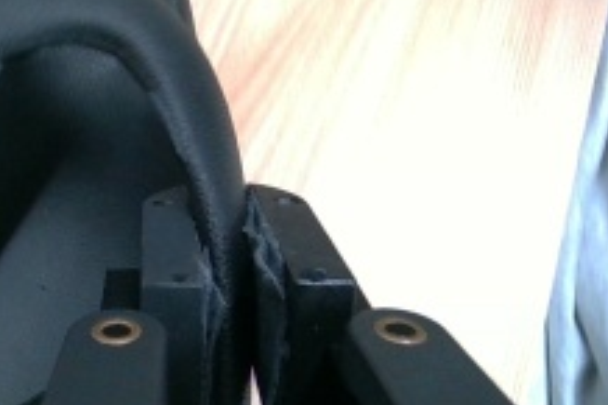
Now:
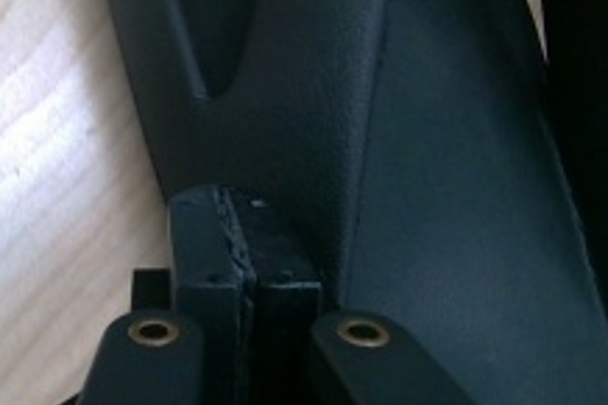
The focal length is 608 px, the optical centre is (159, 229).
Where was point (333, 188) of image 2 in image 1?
moved
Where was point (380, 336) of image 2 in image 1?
on the gripper
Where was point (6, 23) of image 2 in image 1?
out of view
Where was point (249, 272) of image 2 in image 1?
on the gripper
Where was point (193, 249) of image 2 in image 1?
on the gripper
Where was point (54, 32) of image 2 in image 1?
out of view
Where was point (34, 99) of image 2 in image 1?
out of view
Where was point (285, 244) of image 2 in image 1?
on the gripper
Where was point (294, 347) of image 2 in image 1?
on the gripper
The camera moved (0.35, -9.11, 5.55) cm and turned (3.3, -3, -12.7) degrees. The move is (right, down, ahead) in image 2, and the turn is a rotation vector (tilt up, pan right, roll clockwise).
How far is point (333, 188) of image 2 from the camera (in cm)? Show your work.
Match in image 1: it moved, so can't triangulate
Estimated depth ≈ 8.7 cm
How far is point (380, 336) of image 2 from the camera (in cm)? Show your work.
Match in image 1: it moves with the camera, so can't triangulate
Estimated depth ≈ 7.2 cm
